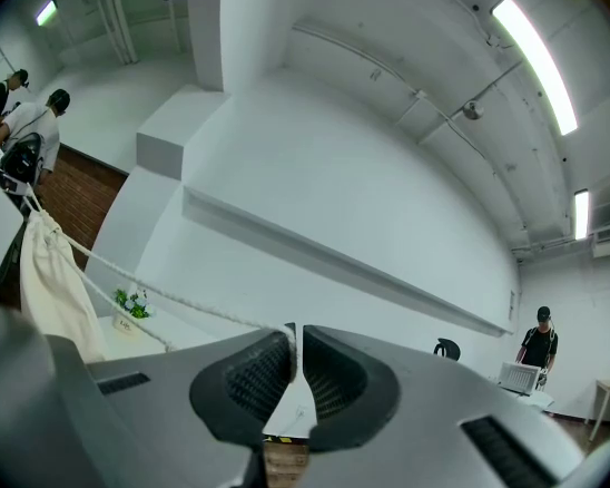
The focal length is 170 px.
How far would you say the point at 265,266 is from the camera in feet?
3.457

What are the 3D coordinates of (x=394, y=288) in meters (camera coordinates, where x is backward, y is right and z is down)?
(-1.294, 0.745, 0.367)

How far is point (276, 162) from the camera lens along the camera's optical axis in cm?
103.6

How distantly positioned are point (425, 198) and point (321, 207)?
3.668 ft

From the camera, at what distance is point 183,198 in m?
0.883

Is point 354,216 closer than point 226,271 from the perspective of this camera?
No

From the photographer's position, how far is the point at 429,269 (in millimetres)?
1253

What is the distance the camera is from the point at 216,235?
3.278 ft

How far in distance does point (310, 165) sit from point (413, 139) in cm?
143.0

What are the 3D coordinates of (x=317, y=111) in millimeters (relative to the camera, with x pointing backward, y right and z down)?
(-1227, 118, -1136)

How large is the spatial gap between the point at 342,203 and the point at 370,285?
66.0 cm

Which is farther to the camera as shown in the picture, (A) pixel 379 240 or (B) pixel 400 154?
(B) pixel 400 154

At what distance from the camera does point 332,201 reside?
1095mm

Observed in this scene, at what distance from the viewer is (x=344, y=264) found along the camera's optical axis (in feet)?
3.935

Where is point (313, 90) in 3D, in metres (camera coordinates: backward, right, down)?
(-1.276, 0.091, -1.464)

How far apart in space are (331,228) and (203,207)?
2.810 feet

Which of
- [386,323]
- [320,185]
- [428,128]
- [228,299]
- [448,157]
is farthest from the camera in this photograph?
[448,157]

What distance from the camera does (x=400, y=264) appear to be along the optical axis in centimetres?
116.7

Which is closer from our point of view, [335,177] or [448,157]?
[335,177]

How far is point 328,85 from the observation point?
1.349 m

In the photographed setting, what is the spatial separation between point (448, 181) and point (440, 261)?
1061 millimetres

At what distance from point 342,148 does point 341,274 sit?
971mm

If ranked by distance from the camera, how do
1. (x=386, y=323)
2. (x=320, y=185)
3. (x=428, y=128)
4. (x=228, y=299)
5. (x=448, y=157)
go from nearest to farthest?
1. (x=228, y=299)
2. (x=320, y=185)
3. (x=386, y=323)
4. (x=428, y=128)
5. (x=448, y=157)
